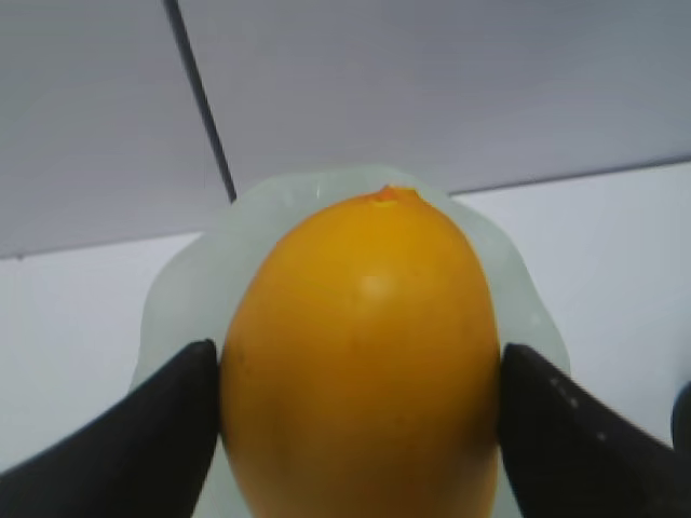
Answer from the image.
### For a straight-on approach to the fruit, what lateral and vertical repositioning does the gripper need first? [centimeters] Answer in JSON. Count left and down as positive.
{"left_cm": 0.0, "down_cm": -2.3}

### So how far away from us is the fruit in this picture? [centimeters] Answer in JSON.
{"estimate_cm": 9.4}

